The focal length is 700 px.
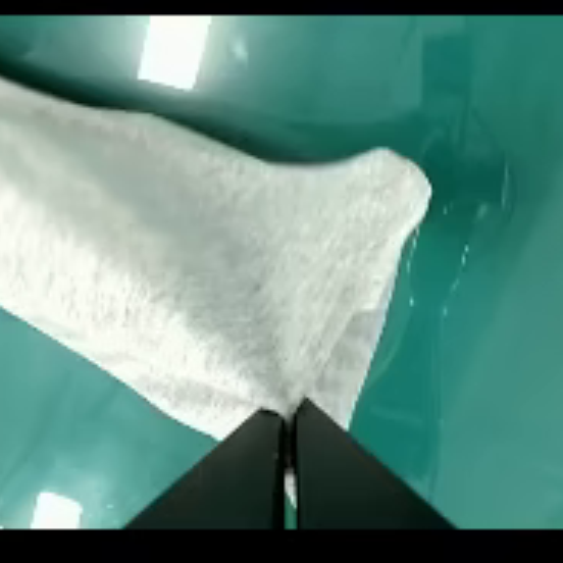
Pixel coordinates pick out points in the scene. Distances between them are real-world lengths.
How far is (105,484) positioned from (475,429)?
216mm

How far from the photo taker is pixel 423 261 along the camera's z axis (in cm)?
31.0

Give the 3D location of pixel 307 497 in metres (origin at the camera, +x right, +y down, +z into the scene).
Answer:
(0.004, 0.036, 0.117)

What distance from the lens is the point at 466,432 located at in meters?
0.348

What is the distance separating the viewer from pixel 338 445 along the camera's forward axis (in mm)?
133

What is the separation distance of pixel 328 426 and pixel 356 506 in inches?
1.41

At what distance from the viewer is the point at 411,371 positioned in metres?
0.337

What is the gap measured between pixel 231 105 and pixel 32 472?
260 mm

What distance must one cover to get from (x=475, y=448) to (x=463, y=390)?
0.035 meters

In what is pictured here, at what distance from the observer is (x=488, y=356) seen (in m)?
0.328

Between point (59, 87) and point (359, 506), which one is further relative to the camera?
point (59, 87)

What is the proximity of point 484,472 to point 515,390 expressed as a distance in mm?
51

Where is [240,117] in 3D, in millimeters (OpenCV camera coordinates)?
(-17, -67, 290)

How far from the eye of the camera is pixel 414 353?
0.333 metres

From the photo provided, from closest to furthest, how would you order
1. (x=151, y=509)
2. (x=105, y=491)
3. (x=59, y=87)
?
(x=151, y=509) → (x=59, y=87) → (x=105, y=491)

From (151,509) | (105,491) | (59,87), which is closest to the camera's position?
(151,509)

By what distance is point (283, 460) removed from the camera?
141mm

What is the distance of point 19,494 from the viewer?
422 millimetres

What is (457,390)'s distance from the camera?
13.35 inches

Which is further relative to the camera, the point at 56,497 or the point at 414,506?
the point at 56,497

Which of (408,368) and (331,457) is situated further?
(408,368)

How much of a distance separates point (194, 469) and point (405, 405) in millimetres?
239

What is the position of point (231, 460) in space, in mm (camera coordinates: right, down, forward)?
(-9, 33, 126)
